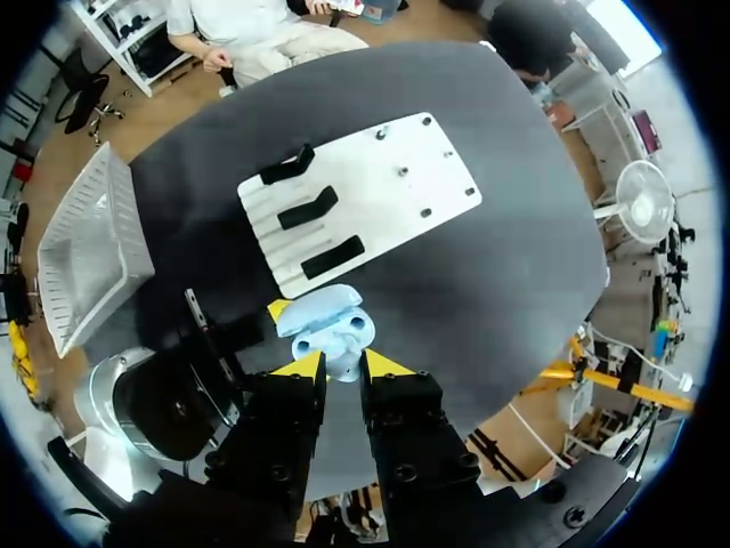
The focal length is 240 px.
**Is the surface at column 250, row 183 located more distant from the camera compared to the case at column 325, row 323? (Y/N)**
Y

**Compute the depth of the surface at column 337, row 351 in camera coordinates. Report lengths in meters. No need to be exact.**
0.13 m

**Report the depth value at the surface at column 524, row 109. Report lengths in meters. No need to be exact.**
0.34 m

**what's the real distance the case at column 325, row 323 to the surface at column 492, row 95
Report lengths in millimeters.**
513 mm

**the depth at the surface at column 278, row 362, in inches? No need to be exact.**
11 in

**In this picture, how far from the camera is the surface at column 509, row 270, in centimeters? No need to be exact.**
31 cm

